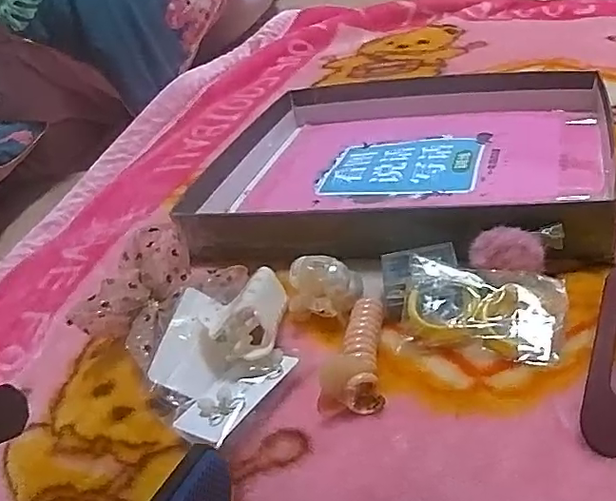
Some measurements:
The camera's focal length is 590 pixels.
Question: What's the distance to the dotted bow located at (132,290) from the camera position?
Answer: 0.343m

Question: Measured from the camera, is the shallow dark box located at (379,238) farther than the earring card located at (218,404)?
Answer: yes

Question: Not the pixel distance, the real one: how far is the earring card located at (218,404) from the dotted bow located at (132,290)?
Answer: 0.105m

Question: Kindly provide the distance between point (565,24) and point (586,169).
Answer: 0.408m

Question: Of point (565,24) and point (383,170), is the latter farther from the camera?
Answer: no

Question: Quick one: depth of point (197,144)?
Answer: 0.632m

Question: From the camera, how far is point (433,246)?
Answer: 0.323m

